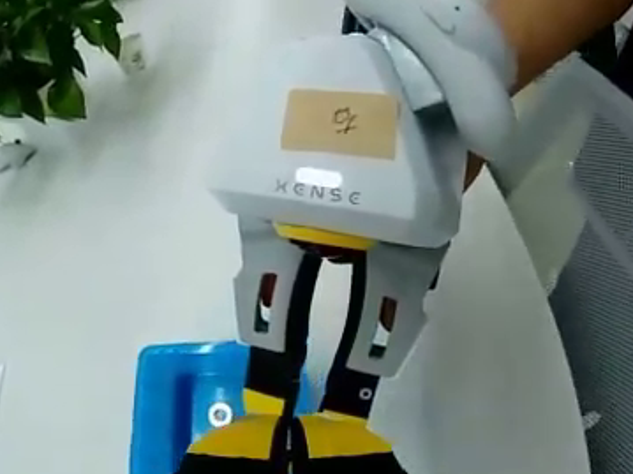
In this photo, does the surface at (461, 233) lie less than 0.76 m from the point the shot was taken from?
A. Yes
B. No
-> A
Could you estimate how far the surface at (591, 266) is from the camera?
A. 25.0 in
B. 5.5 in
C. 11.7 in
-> C
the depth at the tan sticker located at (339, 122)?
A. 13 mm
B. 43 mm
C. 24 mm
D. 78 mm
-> D
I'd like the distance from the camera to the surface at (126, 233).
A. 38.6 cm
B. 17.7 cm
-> A
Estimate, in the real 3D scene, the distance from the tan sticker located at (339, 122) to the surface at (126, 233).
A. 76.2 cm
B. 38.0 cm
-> B
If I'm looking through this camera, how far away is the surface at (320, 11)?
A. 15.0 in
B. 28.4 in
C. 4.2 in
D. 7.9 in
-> B
